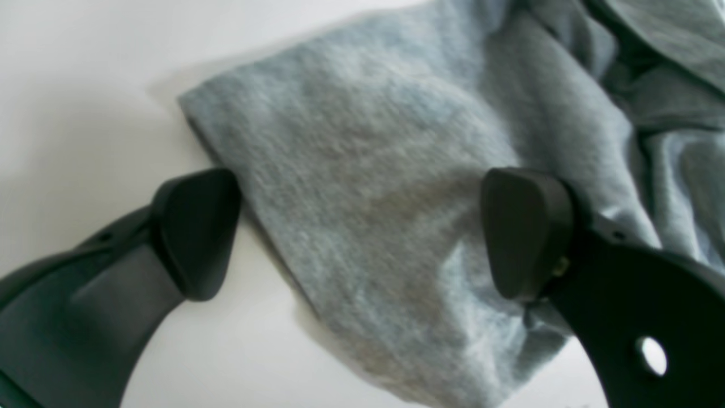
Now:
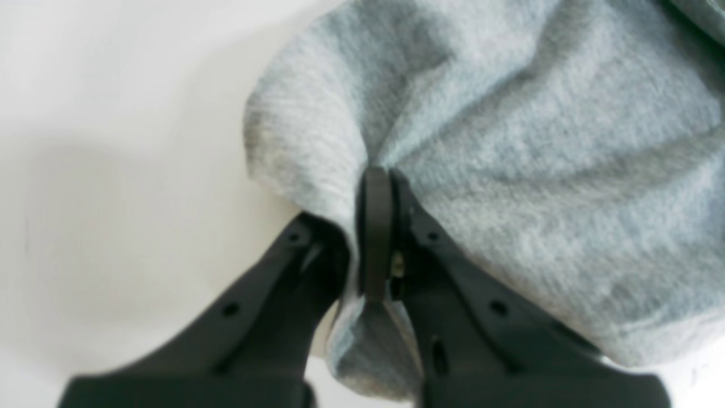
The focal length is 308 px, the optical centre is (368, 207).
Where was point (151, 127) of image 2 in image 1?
out of view
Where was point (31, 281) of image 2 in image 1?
out of view
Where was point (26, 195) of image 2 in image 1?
out of view
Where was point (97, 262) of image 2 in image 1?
out of view
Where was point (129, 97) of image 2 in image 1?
out of view
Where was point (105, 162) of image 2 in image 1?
out of view
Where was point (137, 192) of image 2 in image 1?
out of view
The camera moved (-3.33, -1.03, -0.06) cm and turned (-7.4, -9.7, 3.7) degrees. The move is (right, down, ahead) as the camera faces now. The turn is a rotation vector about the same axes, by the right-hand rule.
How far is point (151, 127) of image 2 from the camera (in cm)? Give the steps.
Same point in image 1: out of view, so can't triangulate
Depth by eye ≈ 12.3 cm
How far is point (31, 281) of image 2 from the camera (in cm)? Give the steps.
Same point in image 1: out of view, so can't triangulate
Depth by eye ≈ 12.5 cm
